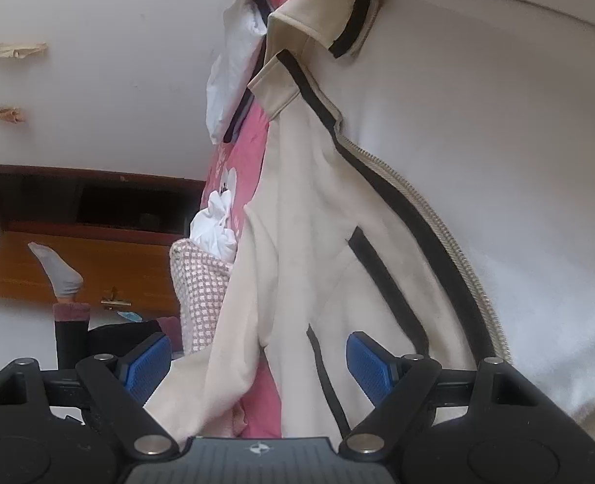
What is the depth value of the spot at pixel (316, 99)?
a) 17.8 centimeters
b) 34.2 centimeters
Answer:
b) 34.2 centimeters
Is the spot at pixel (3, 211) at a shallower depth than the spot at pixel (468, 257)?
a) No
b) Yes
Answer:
a) No
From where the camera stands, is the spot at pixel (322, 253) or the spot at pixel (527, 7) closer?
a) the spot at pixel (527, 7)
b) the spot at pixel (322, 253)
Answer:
a) the spot at pixel (527, 7)
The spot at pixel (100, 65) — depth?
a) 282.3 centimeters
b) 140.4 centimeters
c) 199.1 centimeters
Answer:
b) 140.4 centimeters
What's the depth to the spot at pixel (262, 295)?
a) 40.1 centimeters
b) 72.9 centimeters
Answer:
a) 40.1 centimeters
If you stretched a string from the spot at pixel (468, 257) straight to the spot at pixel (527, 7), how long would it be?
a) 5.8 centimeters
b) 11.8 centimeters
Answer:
b) 11.8 centimeters
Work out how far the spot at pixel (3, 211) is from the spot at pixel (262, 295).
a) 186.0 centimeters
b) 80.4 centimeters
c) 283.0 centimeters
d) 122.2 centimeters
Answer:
c) 283.0 centimeters
